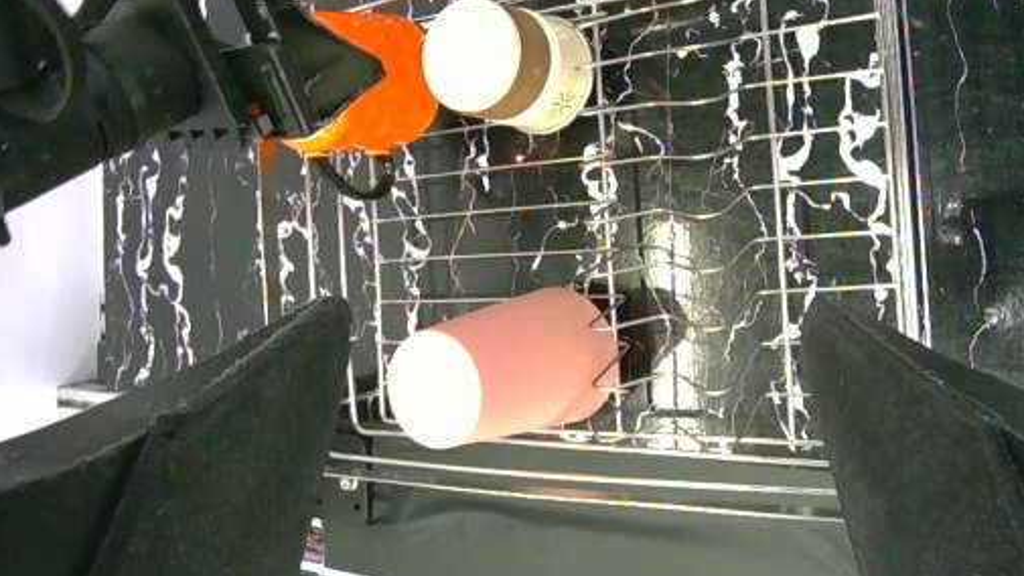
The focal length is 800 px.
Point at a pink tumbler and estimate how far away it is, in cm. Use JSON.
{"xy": [516, 368], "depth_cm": 42.5}
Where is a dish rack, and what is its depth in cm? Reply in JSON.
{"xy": [730, 181], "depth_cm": 49.9}
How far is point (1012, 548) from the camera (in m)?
0.079
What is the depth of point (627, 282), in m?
0.528
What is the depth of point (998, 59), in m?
0.433
